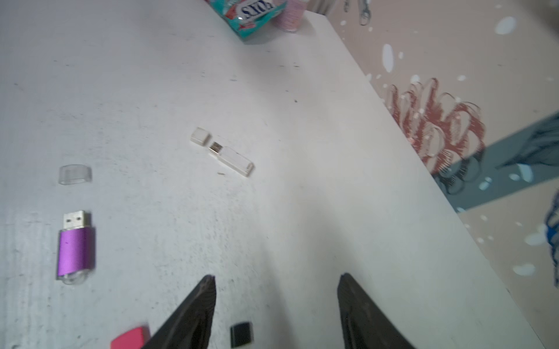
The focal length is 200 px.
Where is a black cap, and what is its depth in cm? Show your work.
Pixel: (241, 334)
Opposite edges: (230, 336), (253, 333)
Size in pixels = √((253 - 230)² + (336 - 333)²) = 23 px
True size ≈ 1.9 cm
Depth = focal length × true size / size in pixels = 200 × 1.9 / 23 = 16.5 cm
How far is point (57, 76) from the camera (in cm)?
20.9
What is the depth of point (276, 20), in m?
0.429
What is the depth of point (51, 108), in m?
0.193
